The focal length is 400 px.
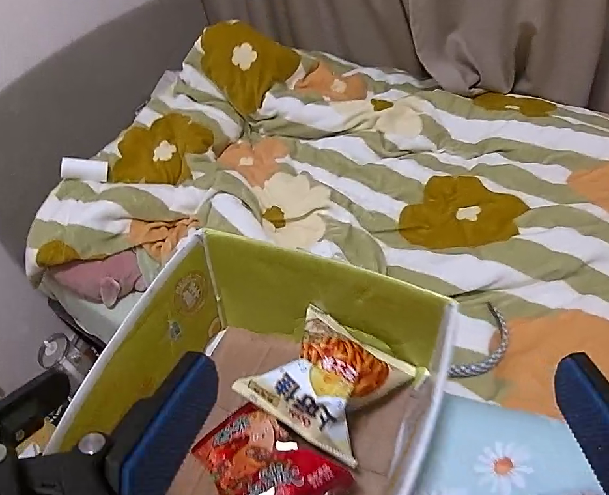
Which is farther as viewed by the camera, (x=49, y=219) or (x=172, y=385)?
(x=49, y=219)

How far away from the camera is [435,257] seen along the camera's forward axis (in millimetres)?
690

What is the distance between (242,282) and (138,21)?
3.933ft

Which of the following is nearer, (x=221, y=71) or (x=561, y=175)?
(x=561, y=175)

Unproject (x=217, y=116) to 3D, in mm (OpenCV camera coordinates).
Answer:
(-258, -365, 1074)

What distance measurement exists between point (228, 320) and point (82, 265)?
55.7 cm

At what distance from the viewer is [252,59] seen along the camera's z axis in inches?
40.47

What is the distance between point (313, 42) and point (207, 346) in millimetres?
1261

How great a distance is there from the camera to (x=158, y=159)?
97.6 centimetres

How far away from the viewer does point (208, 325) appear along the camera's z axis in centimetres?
41.4

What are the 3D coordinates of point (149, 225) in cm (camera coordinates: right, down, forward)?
(-34.0, -4.7, 82.5)

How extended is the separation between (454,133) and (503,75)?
1.123ft

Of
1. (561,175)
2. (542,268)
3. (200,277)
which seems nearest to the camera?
(200,277)

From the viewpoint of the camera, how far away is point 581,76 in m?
0.932

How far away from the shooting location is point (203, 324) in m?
0.406

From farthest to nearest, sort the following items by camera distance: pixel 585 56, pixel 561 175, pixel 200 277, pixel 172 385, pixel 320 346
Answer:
pixel 585 56, pixel 561 175, pixel 200 277, pixel 320 346, pixel 172 385

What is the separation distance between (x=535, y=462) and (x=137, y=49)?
1.448 metres

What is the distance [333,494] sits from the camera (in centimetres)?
27.3

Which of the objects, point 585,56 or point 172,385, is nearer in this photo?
point 172,385

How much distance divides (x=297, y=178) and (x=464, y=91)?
1.864ft

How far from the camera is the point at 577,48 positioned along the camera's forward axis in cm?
86.9

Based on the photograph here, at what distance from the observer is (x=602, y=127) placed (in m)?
0.825

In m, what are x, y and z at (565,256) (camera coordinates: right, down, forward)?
(0.467, 0.018, 0.612)
